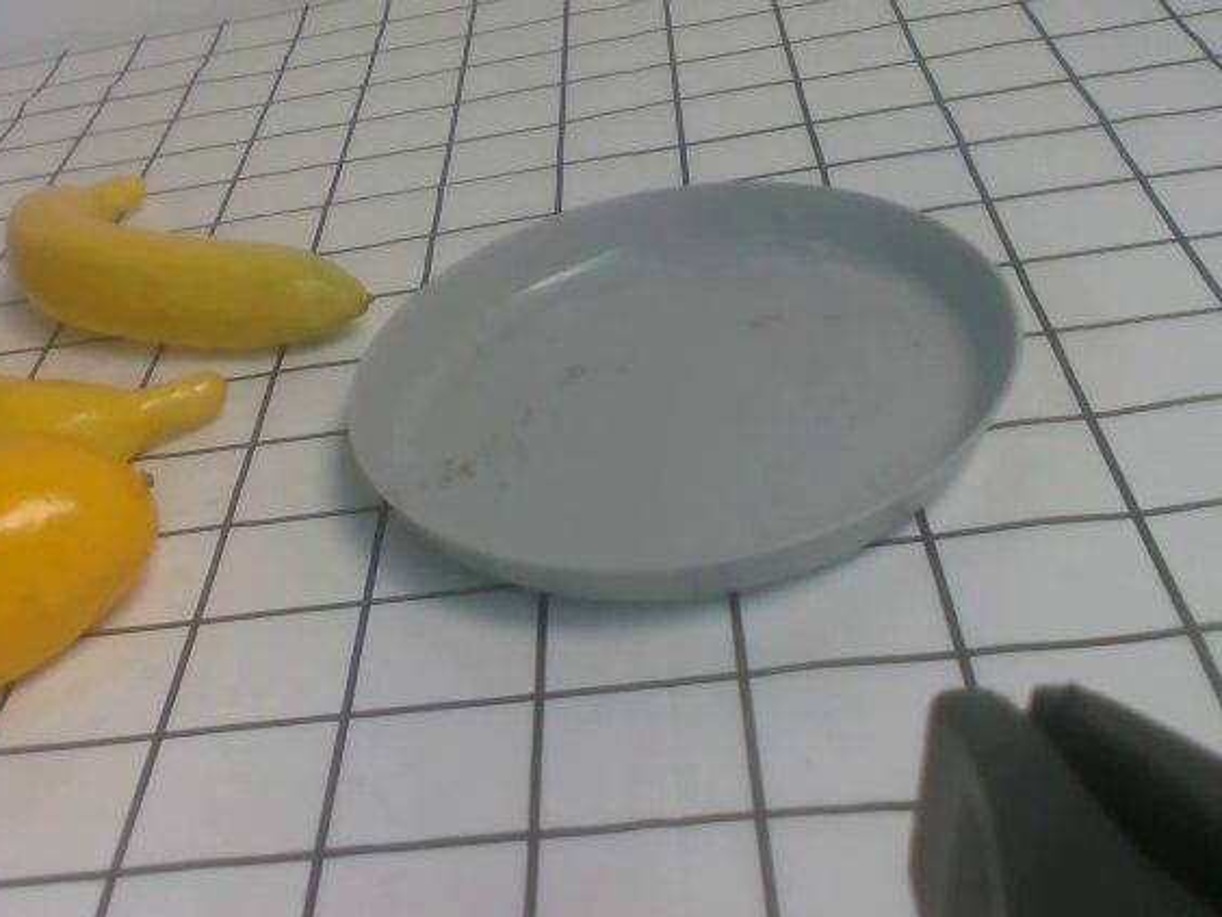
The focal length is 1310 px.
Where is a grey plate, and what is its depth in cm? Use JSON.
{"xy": [703, 389], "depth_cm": 38.7}
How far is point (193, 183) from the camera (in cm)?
58.0
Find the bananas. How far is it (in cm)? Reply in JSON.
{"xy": [163, 272], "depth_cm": 44.8}
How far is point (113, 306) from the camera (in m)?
0.462
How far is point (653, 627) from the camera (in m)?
0.324
